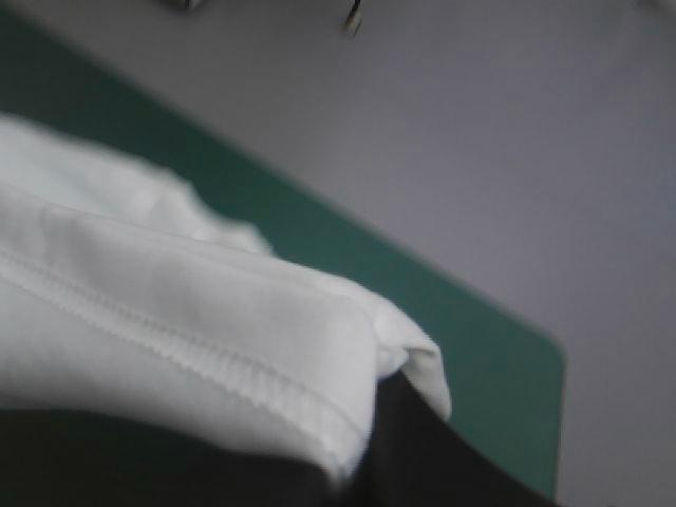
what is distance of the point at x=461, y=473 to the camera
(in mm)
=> 69
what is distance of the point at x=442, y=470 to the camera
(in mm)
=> 68
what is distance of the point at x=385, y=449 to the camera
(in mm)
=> 73
